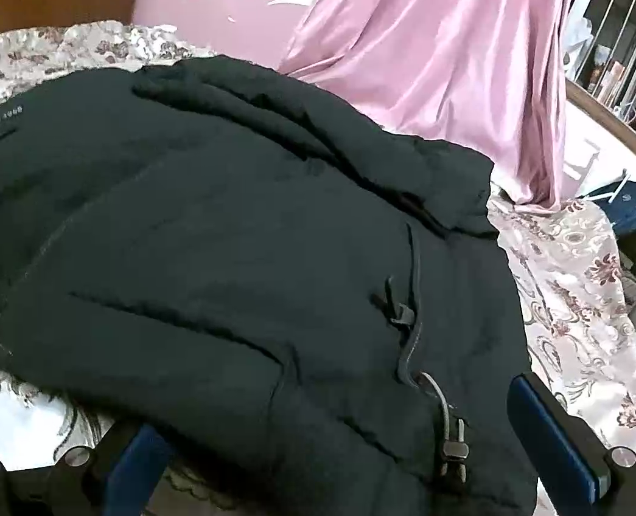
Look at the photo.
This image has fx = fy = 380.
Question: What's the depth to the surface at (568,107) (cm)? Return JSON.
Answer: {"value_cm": 101.7}

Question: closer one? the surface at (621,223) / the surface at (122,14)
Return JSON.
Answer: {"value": "surface at (621,223)"}

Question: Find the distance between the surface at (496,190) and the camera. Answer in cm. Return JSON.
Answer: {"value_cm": 98.6}

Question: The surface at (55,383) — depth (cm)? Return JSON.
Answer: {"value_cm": 10.8}

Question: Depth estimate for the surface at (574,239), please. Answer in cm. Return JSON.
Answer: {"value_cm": 86.7}

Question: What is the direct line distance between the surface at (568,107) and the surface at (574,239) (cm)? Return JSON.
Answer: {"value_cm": 52.8}

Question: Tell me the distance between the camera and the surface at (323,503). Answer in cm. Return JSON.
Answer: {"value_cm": 10.7}

